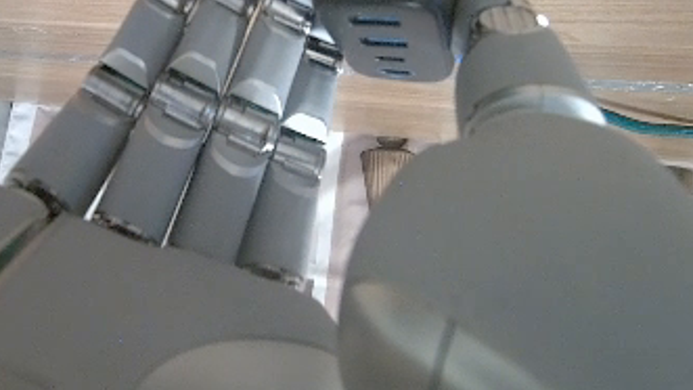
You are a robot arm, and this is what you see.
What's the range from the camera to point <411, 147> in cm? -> 68.1 cm
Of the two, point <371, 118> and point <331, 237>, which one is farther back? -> Point <331, 237>
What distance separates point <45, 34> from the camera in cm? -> 35.9 cm
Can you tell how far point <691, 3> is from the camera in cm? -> 28.2 cm
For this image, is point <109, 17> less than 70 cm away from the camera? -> Yes
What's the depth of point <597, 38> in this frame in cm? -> 32.8 cm
